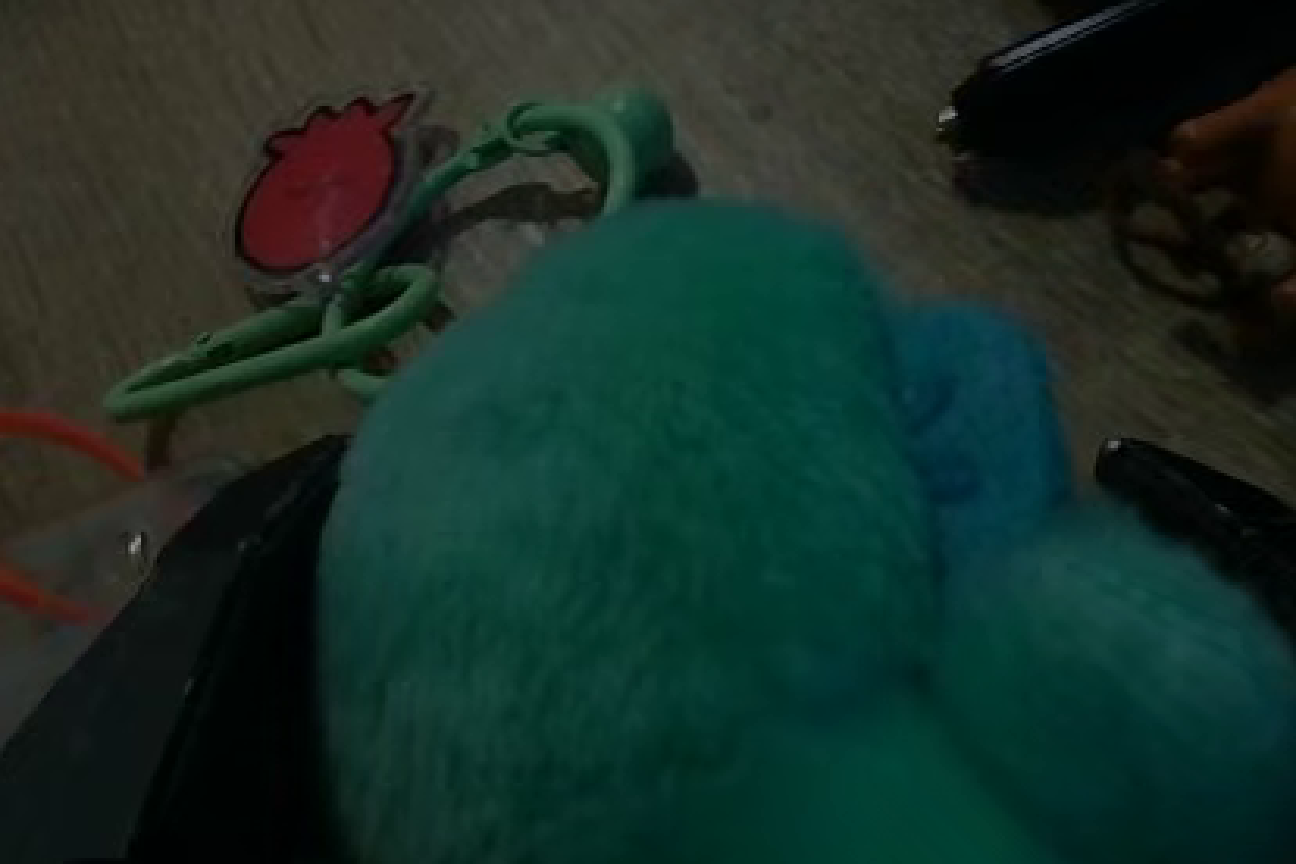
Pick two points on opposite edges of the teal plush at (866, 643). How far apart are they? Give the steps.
True size ≈ 6.0 cm
Opposite edges: (324, 643), (1281, 643)
Size in the image = 1281 − 324 = 957 px
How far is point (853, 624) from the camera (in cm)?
7.3
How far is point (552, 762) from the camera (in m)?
0.070
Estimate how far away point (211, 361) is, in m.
0.154
